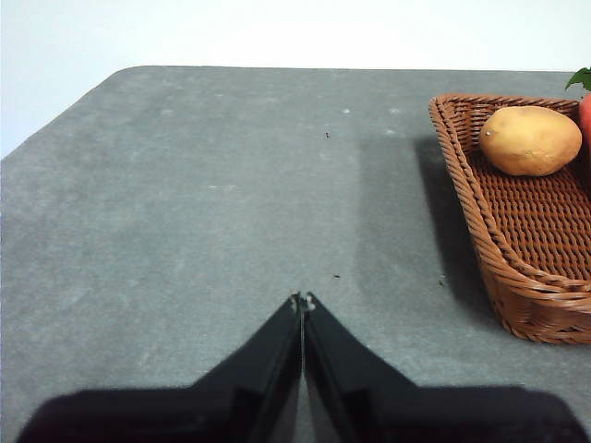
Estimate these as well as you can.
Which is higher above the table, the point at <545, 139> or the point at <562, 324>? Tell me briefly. The one that's higher is the point at <545, 139>.
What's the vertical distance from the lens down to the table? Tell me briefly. The camera is 20.4 centimeters above the table.
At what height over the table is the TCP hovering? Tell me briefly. The fingertips are 10.4 centimeters off the table.
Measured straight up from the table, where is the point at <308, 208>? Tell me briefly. Relative to the table, the height of the point at <308, 208> is 0.0 centimeters.
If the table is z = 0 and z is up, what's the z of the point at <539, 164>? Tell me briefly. The point at <539, 164> is 3.5 centimeters above the table.
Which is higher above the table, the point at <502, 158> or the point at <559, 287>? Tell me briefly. The one that's higher is the point at <559, 287>.
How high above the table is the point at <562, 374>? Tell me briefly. The point at <562, 374> is 0.0 centimeters above the table.
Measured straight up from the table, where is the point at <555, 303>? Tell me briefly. Measured up from the table, the point at <555, 303> is at 5.6 centimeters.
